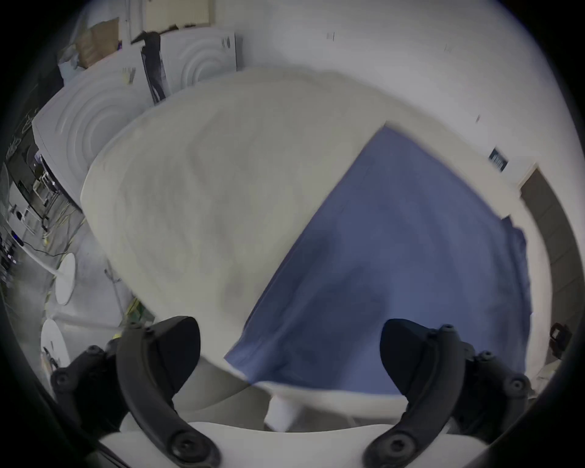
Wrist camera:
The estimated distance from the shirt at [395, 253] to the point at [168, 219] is 27 centimeters.
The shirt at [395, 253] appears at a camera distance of 17 centimeters.
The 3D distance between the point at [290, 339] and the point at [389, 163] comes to 29 centimeters.
